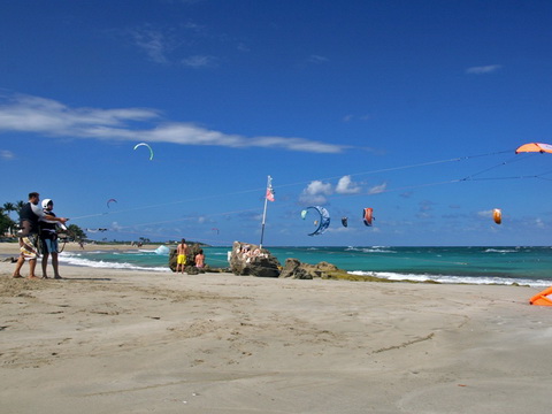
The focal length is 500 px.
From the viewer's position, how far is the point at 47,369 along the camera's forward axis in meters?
4.44

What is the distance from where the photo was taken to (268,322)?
7.11m

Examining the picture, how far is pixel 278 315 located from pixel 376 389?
3685 mm

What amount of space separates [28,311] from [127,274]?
1056 cm

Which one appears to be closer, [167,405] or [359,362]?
[167,405]

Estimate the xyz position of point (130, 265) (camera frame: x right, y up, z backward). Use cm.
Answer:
(-959, -385, -3369)

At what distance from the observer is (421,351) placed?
18.5 feet

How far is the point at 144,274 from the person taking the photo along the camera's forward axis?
694 inches

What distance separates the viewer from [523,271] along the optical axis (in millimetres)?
31687

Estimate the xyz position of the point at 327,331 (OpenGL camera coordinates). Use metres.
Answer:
(0.67, -1.64, -6.58)

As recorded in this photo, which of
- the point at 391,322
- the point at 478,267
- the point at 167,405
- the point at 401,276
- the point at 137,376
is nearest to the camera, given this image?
the point at 167,405

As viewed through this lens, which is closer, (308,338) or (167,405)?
(167,405)

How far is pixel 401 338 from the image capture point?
6293mm

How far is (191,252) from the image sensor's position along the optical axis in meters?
21.6

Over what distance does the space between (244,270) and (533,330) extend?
43.4 feet

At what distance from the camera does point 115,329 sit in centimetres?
626

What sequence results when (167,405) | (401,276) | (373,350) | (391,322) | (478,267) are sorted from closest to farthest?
(167,405)
(373,350)
(391,322)
(401,276)
(478,267)

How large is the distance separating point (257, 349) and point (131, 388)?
1.73 metres

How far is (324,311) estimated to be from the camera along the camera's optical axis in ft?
27.9

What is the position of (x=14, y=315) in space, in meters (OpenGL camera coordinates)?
(-3.43, -1.43, -6.76)

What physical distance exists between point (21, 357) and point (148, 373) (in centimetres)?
133

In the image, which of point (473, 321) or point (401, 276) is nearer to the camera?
point (473, 321)

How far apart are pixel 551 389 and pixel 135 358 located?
3.81m
